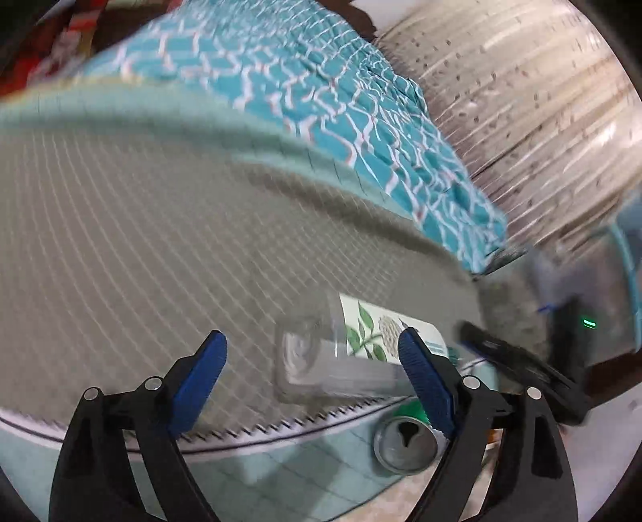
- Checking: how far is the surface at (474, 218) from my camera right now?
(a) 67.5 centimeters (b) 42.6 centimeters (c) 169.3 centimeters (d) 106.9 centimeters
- (a) 67.5 centimeters
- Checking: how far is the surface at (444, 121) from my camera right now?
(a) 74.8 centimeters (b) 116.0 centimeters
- (b) 116.0 centimeters
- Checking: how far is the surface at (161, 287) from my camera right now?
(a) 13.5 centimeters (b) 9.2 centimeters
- (a) 13.5 centimeters
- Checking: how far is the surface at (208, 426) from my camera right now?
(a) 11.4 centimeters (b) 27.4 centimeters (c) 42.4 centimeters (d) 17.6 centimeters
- (a) 11.4 centimeters
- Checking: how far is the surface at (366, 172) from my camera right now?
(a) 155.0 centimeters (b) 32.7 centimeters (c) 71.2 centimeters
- (b) 32.7 centimeters
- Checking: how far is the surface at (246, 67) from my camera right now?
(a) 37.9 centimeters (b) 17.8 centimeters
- (a) 37.9 centimeters
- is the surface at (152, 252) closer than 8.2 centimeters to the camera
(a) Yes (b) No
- (b) No
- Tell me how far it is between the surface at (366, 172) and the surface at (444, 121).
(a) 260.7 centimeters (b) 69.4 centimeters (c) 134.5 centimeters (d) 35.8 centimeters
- (c) 134.5 centimeters
